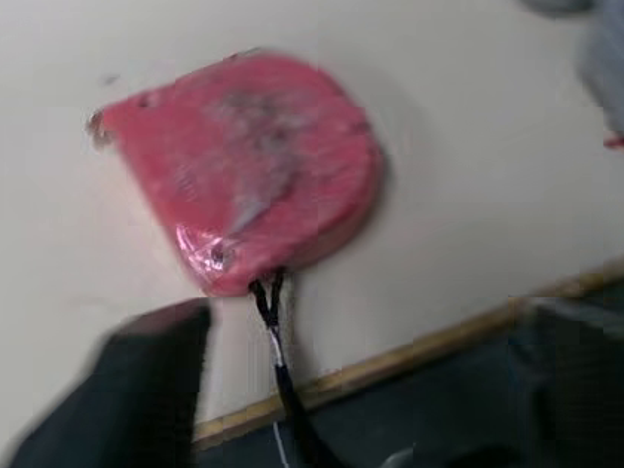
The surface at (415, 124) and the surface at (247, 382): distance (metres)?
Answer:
roughly 0.087m
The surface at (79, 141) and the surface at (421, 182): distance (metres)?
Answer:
roughly 0.094m
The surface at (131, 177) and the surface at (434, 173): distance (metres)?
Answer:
roughly 0.082m
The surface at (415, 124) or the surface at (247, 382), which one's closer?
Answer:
It looks like the surface at (247, 382) is nearer.
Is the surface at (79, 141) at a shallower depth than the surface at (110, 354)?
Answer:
nope
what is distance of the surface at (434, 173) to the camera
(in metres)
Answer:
Roughly 0.162m.
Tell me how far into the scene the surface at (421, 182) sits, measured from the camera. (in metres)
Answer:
It's roughly 0.160m from the lens.
